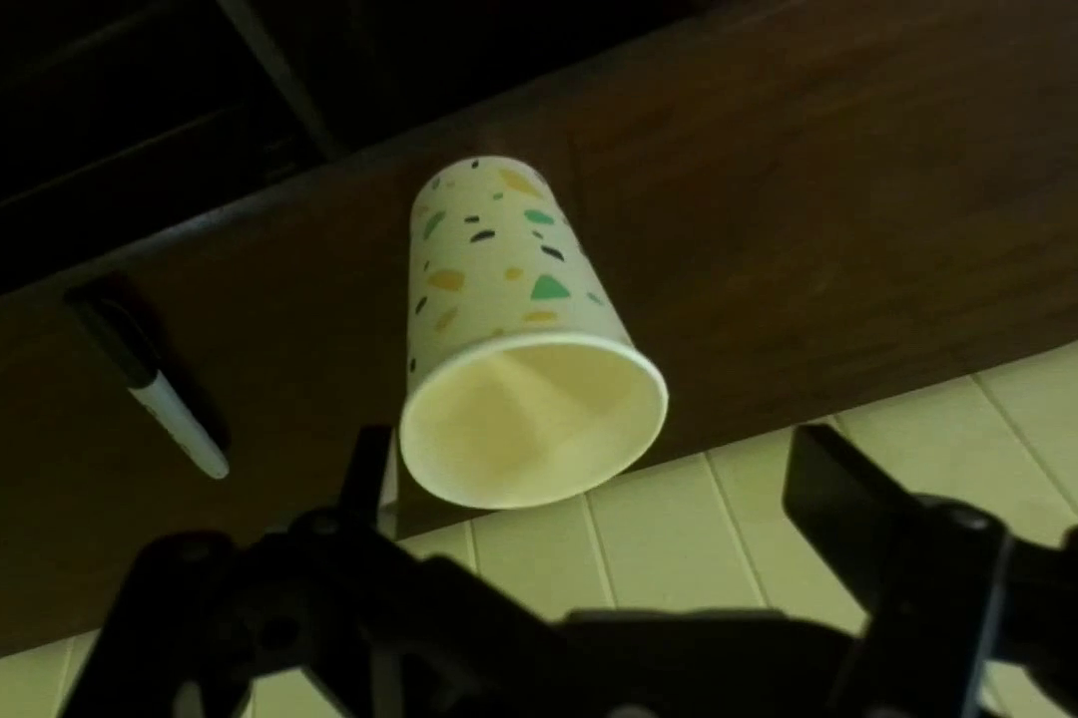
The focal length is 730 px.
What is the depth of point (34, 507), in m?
0.415
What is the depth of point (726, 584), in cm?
42.2
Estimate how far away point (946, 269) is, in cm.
35.7
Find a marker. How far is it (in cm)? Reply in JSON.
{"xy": [157, 385], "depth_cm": 32.8}
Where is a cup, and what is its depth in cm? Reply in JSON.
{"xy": [504, 259], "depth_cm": 22.7}
